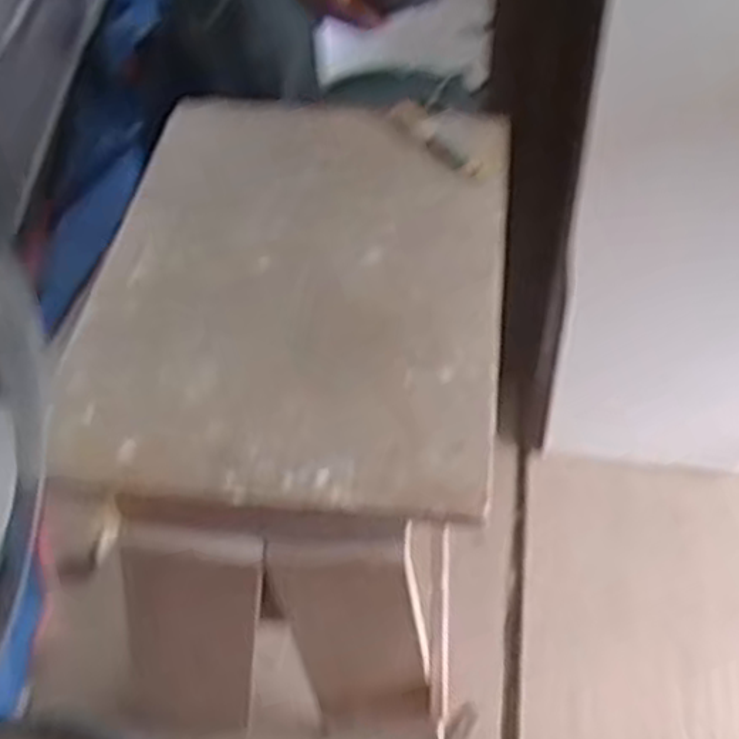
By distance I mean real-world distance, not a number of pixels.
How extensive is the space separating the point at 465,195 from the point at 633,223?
11.97 inches

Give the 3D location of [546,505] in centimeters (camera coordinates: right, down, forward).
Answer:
(25.6, 19.6, 144.9)

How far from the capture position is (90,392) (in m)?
0.921

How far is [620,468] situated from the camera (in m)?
1.510

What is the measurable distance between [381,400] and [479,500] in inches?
5.68

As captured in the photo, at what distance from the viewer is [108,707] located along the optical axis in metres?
1.301

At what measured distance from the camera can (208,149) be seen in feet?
3.746

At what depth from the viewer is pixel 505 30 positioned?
4.477 feet

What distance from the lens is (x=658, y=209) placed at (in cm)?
132.9

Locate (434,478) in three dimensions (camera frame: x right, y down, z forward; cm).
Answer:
(5.6, 9.4, 86.9)

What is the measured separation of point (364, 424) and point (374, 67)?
102.6 cm

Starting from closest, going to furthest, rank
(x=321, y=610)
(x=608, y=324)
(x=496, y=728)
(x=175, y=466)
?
(x=175, y=466) → (x=321, y=610) → (x=496, y=728) → (x=608, y=324)

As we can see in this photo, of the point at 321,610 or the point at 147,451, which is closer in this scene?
the point at 147,451

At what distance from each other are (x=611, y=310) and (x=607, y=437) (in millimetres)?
208

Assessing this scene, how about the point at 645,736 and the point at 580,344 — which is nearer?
the point at 645,736

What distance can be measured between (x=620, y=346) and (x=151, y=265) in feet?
2.320

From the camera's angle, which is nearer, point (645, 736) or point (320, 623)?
point (320, 623)

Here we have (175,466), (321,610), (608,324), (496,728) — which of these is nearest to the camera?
(175,466)

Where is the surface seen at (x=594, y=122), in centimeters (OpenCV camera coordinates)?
(28.3, -31.0, 124.7)

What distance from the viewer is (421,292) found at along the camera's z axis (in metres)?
1.057

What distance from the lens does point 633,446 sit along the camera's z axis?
1504 mm

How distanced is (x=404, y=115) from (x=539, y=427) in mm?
542

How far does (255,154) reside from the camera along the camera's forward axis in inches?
45.23
